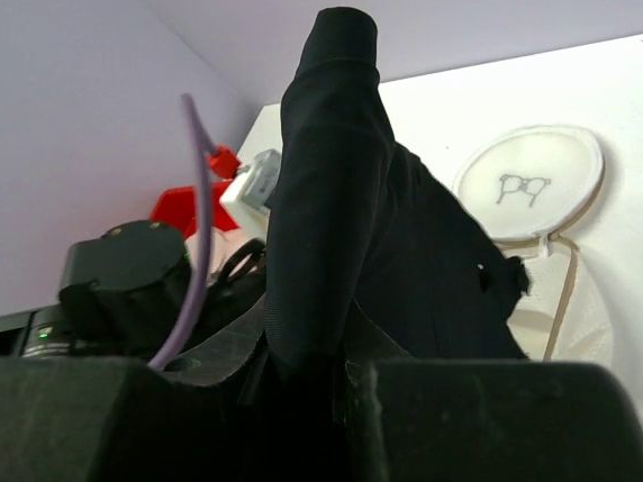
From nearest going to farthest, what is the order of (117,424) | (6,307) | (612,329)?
(117,424)
(612,329)
(6,307)

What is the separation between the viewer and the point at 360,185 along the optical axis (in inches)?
3.70

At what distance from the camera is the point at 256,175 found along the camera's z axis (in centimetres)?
29.1

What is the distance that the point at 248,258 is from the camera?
1.116 feet

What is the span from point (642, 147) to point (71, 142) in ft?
2.657

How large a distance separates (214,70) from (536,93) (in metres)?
0.650

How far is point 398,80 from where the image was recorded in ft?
2.325

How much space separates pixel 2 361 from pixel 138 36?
0.923 m

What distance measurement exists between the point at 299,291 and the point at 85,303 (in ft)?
0.631

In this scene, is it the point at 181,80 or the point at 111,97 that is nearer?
the point at 111,97

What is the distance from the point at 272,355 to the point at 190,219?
835 mm

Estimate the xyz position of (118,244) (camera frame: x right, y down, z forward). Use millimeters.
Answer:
(-113, 2, 247)

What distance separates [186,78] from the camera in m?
0.884

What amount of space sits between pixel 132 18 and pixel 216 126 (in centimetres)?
25.0

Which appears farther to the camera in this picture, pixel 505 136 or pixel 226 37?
pixel 226 37

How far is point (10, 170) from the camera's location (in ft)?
2.253

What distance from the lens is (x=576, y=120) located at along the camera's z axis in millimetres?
480

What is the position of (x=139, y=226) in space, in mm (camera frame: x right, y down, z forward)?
(-106, -9, 258)

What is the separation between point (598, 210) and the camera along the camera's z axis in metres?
0.418

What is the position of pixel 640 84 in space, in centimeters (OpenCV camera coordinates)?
(33.7, -16.5, 45.4)

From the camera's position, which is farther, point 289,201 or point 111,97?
point 111,97

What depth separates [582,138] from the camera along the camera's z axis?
46.1cm

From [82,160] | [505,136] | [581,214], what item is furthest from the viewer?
[82,160]
